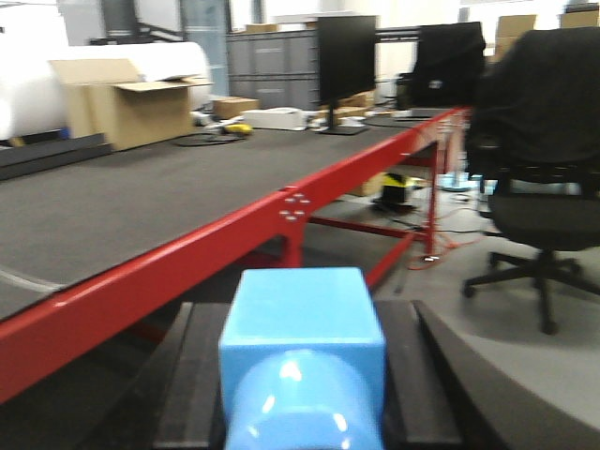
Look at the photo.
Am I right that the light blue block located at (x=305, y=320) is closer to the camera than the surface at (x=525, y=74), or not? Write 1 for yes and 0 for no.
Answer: 1
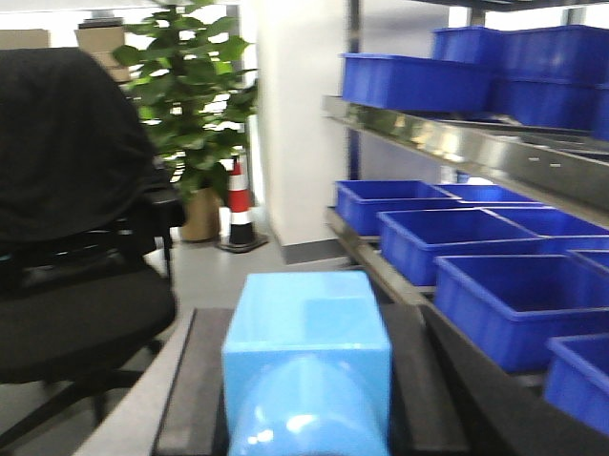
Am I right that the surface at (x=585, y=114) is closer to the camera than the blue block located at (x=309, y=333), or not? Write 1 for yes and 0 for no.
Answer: 0
